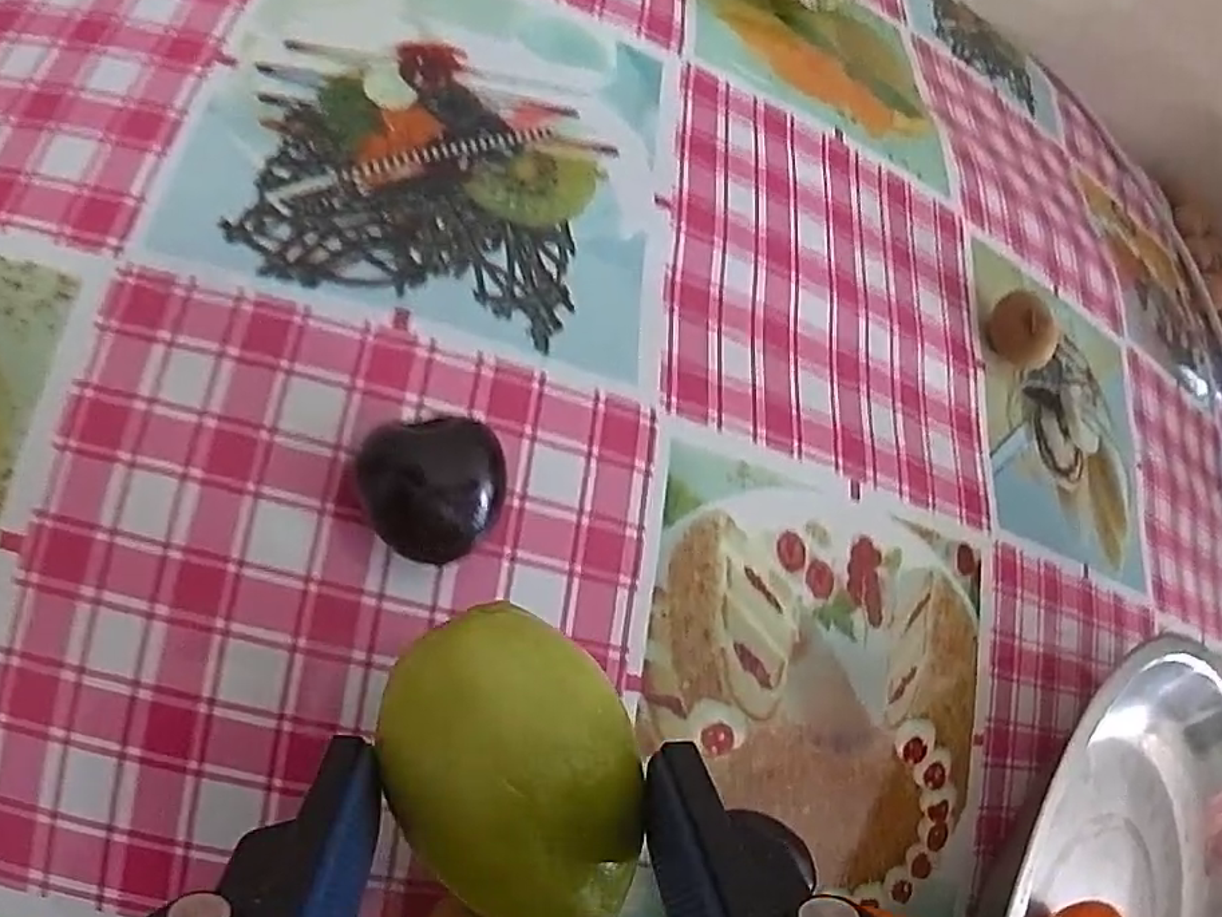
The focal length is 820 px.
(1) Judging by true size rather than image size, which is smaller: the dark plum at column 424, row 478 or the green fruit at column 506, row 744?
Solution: The dark plum
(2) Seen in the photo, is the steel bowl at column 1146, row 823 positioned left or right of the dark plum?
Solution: Right
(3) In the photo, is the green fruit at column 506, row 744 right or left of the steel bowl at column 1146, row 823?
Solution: Left
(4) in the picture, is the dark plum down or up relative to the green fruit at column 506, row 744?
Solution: Up
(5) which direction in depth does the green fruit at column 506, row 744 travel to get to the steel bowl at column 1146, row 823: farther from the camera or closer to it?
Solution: Farther
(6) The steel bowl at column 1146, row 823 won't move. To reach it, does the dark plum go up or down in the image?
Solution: Down
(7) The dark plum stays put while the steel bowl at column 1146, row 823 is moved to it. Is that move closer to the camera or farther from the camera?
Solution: Closer
